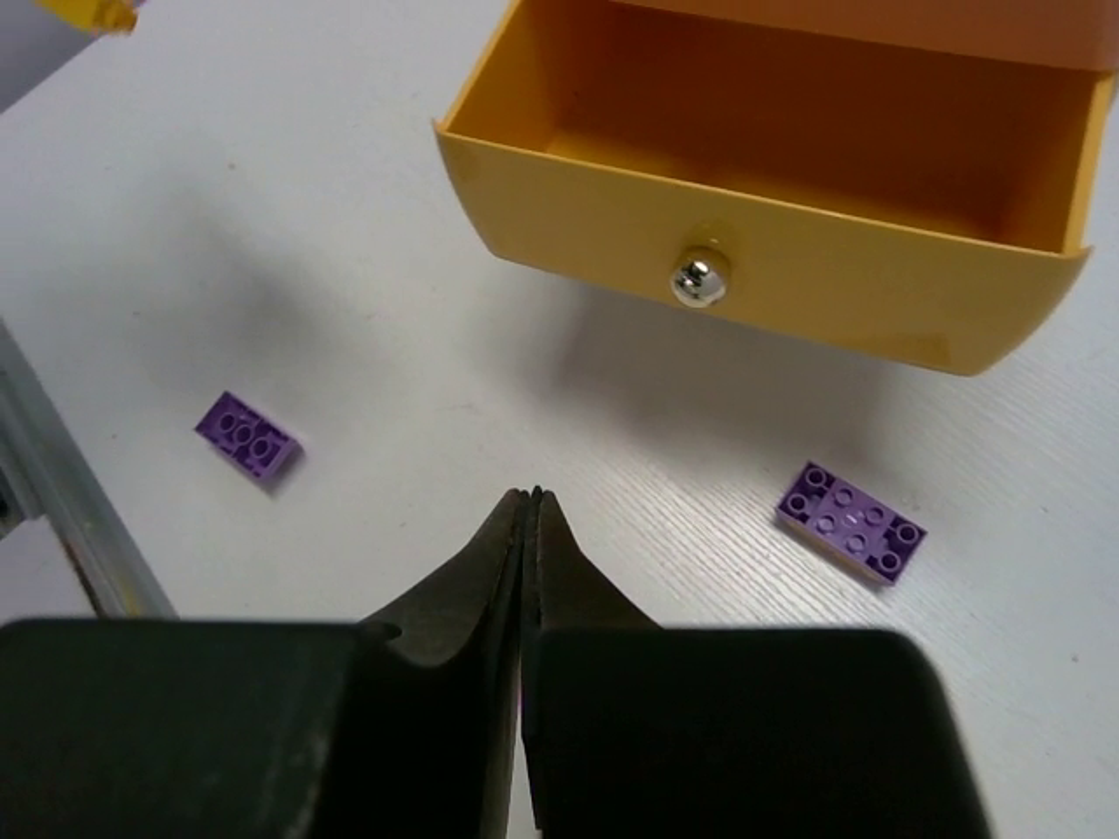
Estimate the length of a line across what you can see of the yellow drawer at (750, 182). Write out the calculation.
Actual size ≈ 21.2 cm
Opposite edges: (440, 137), (1081, 230)
Size in pixels = √((1081 − 440)² + (230 − 137)²) = 648 px
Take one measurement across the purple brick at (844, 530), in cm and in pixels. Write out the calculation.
Actual size ≈ 3.3 cm
Opposite edges: (831, 553), (867, 495)
Size in pixels = √((867 − 831)² + (553 − 495)²) = 68 px
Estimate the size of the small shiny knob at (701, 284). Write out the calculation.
Actual size ≈ 2.0 cm
Opposite edges: (701, 250), (701, 306)
Size in pixels = 306 − 250 = 56 px
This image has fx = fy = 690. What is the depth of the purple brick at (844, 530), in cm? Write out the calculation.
Depth = focal length × actual size ÷ size in pixels = 690 × 3.3 ÷ 68 = 33.5 cm
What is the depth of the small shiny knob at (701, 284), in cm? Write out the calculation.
Depth = focal length × actual size ÷ size in pixels = 690 × 2.0 ÷ 56 = 24.6 cm
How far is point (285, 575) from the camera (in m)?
0.395
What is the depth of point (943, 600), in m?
0.323
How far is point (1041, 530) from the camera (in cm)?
32.5
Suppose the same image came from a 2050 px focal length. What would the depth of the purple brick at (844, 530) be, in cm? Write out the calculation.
Depth = focal length × actual size ÷ size in pixels = 2050 × 3.3 ÷ 68 = 99.5 cm
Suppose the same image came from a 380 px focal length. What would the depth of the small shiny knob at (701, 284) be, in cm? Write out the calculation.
Depth = focal length × actual size ÷ size in pixels = 380 × 2.0 ÷ 56 = 13.6 cm
